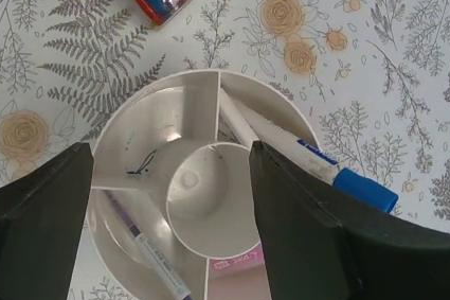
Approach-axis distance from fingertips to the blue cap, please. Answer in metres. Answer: 0.029 m
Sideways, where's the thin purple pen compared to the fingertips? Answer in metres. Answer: right 0.008 m
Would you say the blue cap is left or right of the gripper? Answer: right
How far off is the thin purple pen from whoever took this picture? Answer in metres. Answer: 0.239 m
